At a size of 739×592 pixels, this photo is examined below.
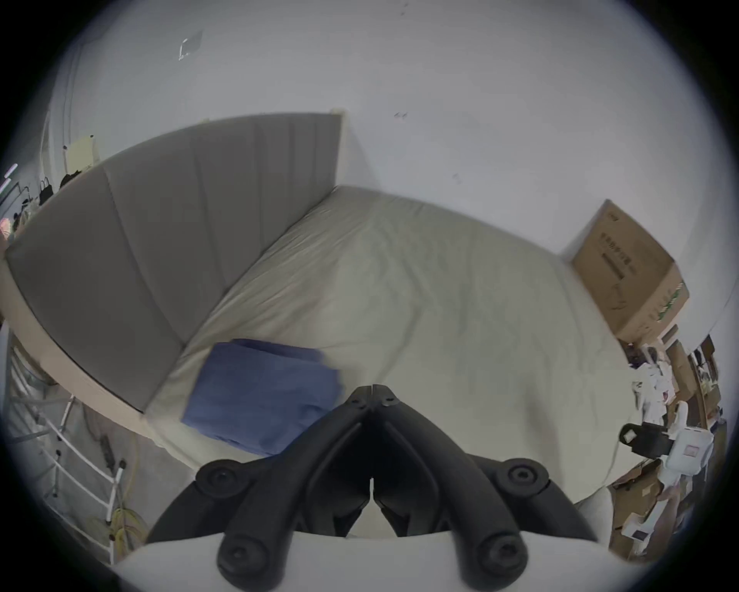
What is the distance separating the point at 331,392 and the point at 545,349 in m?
0.550

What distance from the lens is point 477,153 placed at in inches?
30.89

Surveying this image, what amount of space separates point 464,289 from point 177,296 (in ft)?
2.139

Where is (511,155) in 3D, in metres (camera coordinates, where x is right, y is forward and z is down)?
(0.655, 0.733, -0.656)

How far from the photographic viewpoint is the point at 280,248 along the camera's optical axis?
22.06 inches

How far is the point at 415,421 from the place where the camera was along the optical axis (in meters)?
0.071

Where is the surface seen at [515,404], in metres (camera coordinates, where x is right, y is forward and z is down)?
(0.295, 0.344, 0.216)

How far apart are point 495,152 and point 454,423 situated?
3.509 ft

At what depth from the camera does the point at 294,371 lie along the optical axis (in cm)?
30.8

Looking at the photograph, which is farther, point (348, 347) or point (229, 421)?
point (348, 347)

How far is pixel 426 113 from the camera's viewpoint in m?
0.714

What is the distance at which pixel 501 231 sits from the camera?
0.961 meters

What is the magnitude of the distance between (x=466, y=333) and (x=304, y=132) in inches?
27.70

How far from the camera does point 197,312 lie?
1.121 ft

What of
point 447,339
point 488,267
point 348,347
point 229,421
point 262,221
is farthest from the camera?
point 488,267

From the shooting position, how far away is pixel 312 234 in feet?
2.072

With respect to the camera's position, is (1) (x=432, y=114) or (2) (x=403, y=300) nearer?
(2) (x=403, y=300)

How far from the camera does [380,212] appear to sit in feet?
2.667

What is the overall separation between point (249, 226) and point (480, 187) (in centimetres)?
99.9

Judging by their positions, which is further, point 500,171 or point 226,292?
point 500,171

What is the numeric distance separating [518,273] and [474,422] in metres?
0.609

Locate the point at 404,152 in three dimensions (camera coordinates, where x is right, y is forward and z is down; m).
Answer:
(0.161, 0.866, -0.667)

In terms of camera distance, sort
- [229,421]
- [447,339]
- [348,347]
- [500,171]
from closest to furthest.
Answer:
[229,421]
[348,347]
[447,339]
[500,171]
